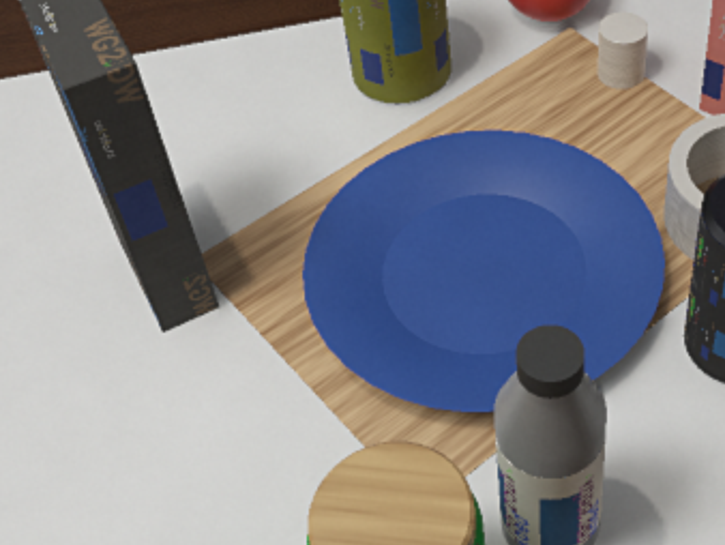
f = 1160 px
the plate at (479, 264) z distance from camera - 73.3cm.
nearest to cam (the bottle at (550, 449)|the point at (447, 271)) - The bottle at (550, 449).
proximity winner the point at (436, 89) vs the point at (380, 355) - The point at (380, 355).
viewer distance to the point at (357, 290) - 72.5cm.
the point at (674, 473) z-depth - 63.2cm.
